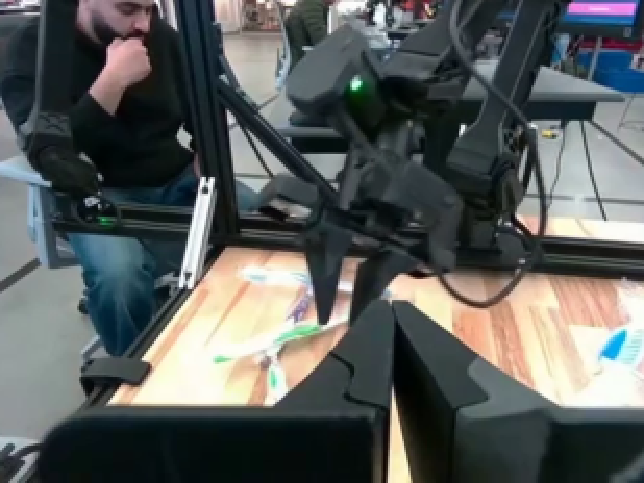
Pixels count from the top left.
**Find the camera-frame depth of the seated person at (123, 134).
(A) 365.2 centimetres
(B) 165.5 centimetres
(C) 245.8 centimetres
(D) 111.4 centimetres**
D

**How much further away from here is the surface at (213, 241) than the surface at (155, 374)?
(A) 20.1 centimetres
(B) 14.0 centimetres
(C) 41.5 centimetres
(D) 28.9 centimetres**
A

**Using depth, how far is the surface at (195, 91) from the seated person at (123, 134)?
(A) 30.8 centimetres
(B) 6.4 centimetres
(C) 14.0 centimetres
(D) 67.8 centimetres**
D

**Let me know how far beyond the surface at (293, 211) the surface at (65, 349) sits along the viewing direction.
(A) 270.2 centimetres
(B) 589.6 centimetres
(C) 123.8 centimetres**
C

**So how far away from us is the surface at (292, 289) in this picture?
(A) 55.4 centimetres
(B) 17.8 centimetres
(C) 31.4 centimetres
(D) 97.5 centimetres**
A

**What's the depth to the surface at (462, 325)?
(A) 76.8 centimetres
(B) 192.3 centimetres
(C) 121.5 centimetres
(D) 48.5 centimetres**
D

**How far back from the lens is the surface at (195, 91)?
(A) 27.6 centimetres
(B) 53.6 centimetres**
B

